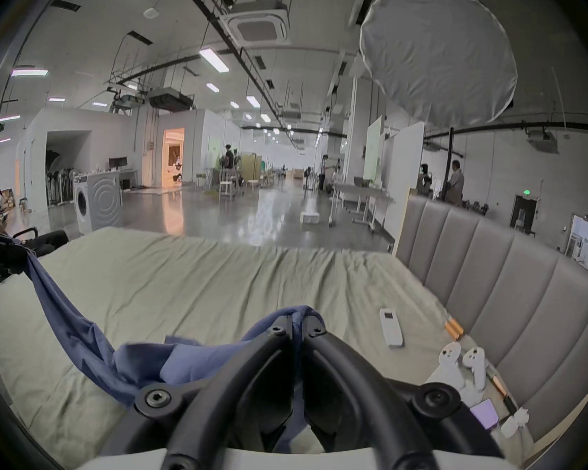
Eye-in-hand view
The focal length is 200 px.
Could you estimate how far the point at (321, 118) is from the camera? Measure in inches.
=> 269.8 inches
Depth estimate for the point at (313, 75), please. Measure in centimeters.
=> 543.1 centimeters
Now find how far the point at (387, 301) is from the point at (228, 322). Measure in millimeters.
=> 519 millimeters
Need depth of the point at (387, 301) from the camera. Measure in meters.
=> 0.609 meters
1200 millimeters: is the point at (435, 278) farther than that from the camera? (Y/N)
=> N
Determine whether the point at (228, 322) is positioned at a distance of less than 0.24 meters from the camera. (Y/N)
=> N
